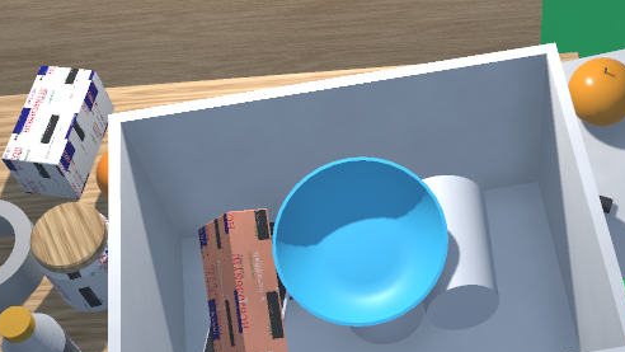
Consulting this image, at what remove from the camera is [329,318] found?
0.867 m

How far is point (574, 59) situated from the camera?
3.899ft

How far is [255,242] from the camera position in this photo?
3.001ft

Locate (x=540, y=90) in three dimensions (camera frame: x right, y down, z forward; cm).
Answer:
(21.0, -7.9, 97.0)

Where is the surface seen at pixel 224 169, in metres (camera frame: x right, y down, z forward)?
(-0.084, -0.006, 1.029)

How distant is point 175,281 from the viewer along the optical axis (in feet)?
3.511

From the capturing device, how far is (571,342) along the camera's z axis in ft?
3.304

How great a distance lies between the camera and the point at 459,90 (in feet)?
3.143

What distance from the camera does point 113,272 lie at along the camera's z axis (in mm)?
870

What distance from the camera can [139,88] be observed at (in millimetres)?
1254

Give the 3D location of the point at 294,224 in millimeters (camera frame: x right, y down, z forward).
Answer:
(-16, 41, 914)

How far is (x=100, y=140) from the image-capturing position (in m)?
1.218
